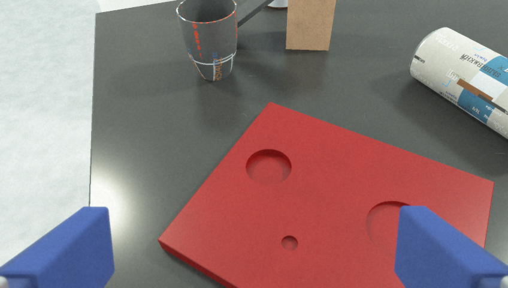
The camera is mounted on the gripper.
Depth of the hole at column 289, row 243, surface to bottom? 0.3 centimeters
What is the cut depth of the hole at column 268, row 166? 0.6 centimeters
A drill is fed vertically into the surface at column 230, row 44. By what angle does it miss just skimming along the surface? 5 degrees
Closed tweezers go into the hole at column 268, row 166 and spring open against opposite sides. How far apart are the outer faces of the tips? 3.6 centimeters
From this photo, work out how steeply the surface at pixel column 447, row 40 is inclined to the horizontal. 19 degrees
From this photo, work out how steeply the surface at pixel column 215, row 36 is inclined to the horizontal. 88 degrees
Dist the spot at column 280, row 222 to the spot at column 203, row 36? 18.2 centimeters
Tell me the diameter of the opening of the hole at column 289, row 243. 1.1 centimeters
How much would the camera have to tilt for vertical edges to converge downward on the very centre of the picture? 42 degrees
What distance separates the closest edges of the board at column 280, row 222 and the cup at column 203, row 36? 6.5 centimeters
